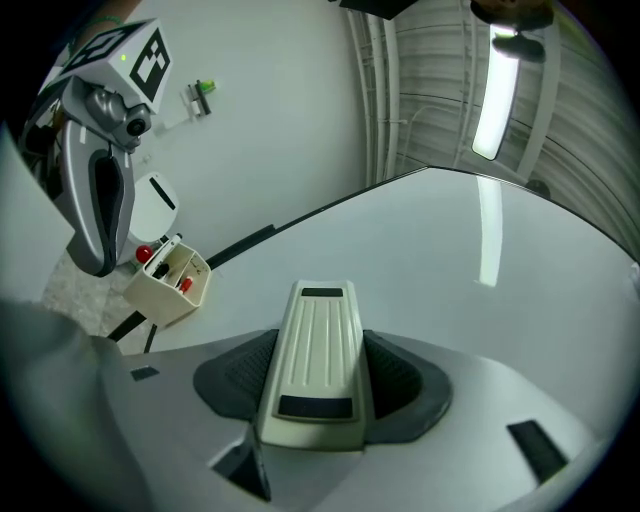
lens-to-pixel (194, 174) distance = 1071 millimeters.
pixel (332, 186) vs pixel (331, 304) farther = Pixel (332, 186).
camera-to-pixel (443, 182) distance = 312 millimeters.
range to pixel (307, 388) = 60 millimeters.
